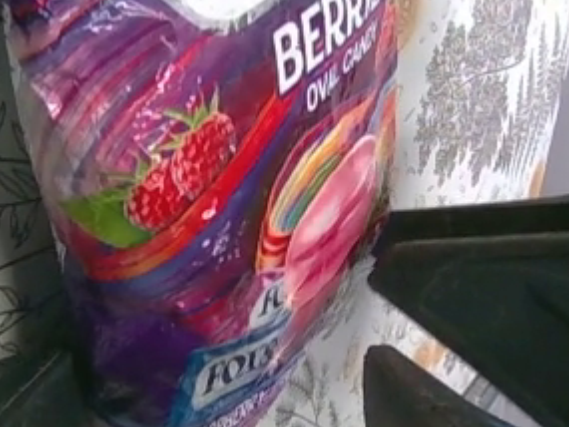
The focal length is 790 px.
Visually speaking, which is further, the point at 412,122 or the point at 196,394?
the point at 412,122

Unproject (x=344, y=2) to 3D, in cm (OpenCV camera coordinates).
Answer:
(1.0, -3.6, 13.9)

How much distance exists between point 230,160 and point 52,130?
0.03 meters

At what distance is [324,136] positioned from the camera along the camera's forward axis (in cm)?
14.8

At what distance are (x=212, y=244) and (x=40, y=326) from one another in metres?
0.04

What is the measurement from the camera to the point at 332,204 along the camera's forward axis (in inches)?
6.32

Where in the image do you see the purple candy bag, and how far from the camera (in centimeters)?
(204, 180), 12.1 centimeters

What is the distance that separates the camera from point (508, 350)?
18.7 cm

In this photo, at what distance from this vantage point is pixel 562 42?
51.0 centimetres

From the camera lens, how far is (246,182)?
130 mm

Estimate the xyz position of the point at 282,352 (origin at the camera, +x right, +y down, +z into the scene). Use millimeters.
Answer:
(-1, 30, 166)

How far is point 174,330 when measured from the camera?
5.09 inches

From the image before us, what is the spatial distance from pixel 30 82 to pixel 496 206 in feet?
0.61

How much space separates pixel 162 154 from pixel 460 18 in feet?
0.75

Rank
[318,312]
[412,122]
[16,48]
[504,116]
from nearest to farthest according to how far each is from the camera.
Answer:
[16,48]
[318,312]
[412,122]
[504,116]

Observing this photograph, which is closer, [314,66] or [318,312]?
[314,66]

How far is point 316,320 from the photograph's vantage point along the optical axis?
0.18 m

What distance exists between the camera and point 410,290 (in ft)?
0.61
